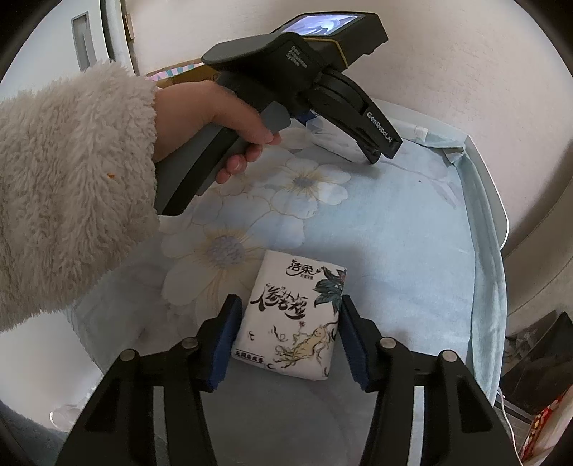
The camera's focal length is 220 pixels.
**Question:** Camera-to-floral cloth at [411, 222] range (millimetres)?
**Answer:** 153 millimetres.

**Question:** Camera-to-point [468, 252] range (millimetres)?
**Answer:** 134 millimetres.

**Question:** Camera-to-point [366, 76] range (millimetres)?
**Answer:** 216 millimetres.

